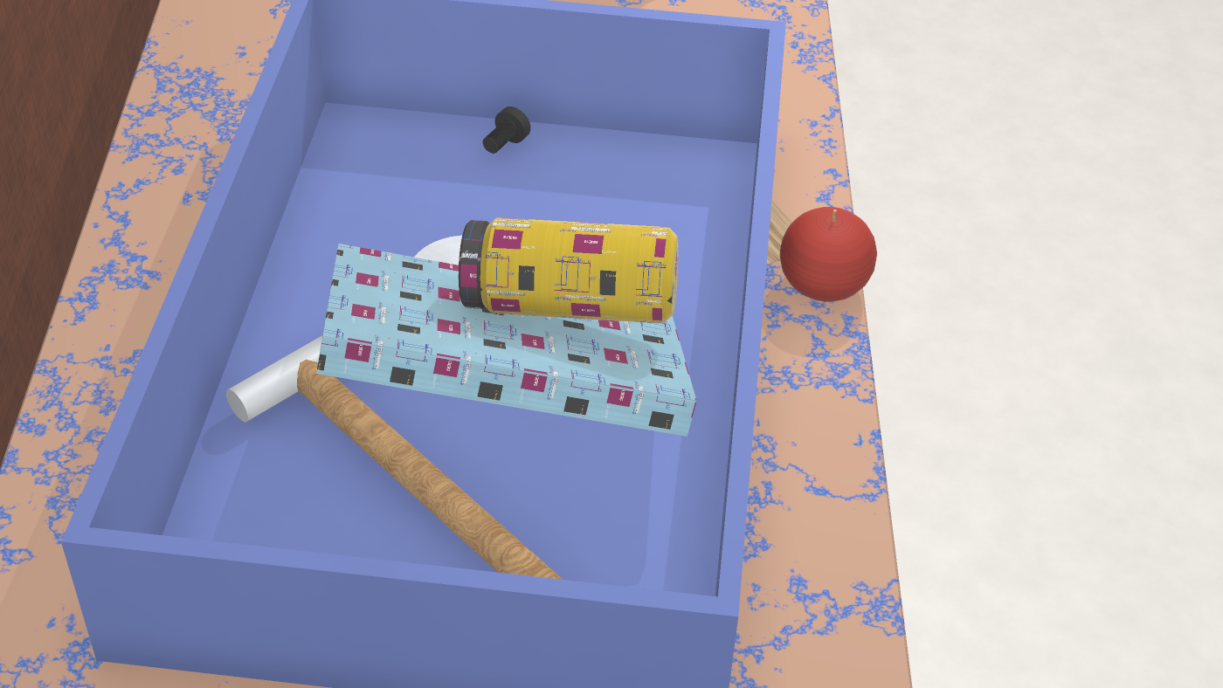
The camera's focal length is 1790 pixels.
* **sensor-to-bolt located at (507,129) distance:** 1.5 m.
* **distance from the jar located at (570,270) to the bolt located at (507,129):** 0.3 m.
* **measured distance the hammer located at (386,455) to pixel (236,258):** 0.2 m.
